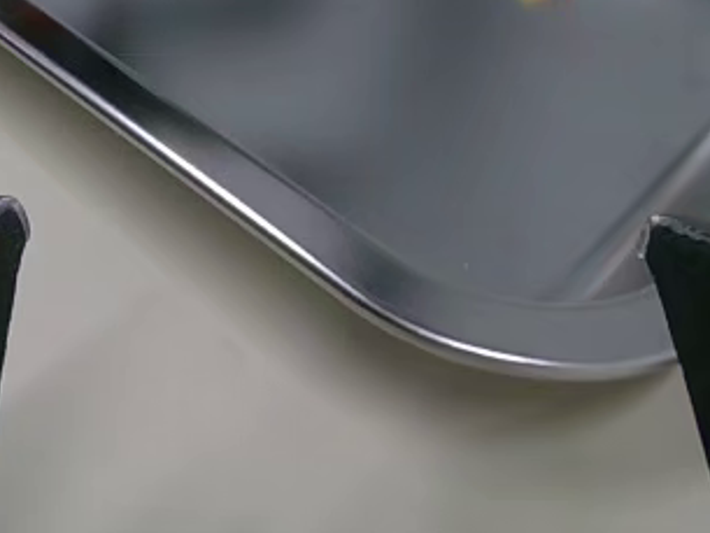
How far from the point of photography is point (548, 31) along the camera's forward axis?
23.8 cm

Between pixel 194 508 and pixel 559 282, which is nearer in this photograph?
pixel 194 508

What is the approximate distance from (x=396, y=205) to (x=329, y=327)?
0.036 m

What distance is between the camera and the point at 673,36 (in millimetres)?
245

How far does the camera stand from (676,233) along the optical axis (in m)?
0.102

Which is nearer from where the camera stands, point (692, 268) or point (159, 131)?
point (692, 268)

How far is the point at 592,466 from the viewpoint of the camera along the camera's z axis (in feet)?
0.493

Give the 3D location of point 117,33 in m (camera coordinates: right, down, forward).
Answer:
(-0.057, -0.055, 0.207)

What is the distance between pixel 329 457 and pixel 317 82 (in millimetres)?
96

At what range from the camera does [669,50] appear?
24.1cm

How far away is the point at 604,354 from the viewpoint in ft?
0.454

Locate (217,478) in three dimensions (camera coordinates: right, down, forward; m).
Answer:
(-0.021, 0.032, 0.139)

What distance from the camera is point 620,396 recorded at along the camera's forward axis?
0.521 ft

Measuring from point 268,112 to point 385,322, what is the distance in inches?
2.88

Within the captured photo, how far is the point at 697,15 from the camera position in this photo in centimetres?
25.4

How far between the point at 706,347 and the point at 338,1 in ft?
0.528

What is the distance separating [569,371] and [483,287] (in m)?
0.039

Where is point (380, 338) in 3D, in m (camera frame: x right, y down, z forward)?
(0.004, 0.012, 0.160)

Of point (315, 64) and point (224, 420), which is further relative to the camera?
point (315, 64)

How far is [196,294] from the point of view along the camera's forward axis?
16.0 centimetres

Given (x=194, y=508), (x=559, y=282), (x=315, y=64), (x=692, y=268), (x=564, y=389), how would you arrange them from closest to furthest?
(x=692, y=268) < (x=194, y=508) < (x=564, y=389) < (x=559, y=282) < (x=315, y=64)

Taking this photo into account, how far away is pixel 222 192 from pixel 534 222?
0.069m

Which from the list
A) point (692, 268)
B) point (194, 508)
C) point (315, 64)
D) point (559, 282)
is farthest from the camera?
point (315, 64)
